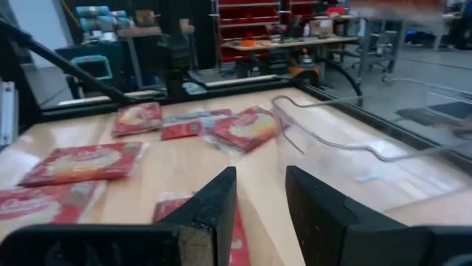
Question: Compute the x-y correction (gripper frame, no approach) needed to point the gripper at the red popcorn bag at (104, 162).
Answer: left: 22.5 cm, down: 12.1 cm

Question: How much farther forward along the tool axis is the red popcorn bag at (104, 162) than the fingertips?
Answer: approximately 24.7 cm

